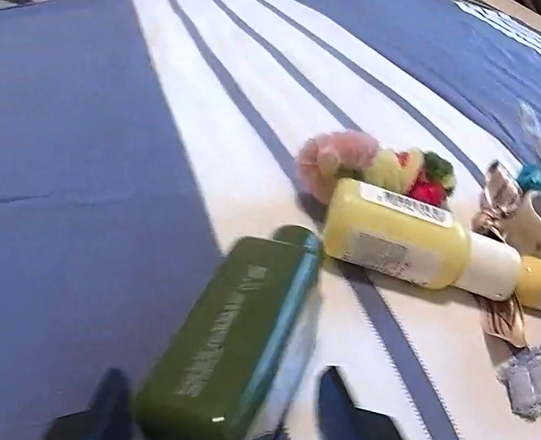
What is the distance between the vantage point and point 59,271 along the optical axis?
14.9cm

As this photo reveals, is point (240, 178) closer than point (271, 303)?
No

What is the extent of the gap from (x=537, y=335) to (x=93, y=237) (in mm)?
186

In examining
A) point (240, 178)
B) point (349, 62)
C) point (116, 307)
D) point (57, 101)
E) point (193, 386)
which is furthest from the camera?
point (349, 62)

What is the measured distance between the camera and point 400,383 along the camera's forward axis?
12.9 centimetres

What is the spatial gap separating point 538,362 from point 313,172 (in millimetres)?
115

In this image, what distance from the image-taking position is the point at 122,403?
9.7 cm

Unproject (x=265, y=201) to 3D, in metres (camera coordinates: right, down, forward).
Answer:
(-0.002, -0.008, 0.192)

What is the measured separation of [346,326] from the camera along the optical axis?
14.5 cm

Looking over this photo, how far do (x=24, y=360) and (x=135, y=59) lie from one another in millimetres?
270

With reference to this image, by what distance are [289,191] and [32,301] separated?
0.121m

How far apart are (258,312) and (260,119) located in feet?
0.568

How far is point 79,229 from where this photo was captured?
6.54 inches

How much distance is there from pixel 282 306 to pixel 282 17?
41.2 centimetres

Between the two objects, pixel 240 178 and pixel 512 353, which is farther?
pixel 240 178

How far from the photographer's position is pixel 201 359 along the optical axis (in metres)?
0.087

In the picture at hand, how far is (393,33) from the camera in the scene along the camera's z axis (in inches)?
17.16

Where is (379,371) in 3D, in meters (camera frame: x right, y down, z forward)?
(0.037, 0.048, 0.131)

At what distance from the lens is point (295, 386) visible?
117mm

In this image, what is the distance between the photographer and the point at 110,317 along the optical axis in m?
0.136

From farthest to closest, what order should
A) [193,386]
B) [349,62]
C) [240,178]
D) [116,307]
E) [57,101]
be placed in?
[349,62], [57,101], [240,178], [116,307], [193,386]

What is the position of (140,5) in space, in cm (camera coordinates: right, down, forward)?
(-14.9, -26.6, 46.4)

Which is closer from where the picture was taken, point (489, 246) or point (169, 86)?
point (489, 246)
